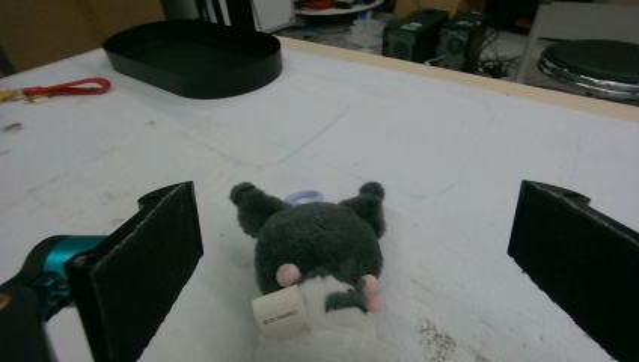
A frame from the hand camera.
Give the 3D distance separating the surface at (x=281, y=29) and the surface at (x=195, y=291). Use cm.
235.6
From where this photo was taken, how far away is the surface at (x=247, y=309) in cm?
17.7
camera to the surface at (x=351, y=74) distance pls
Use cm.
40.7
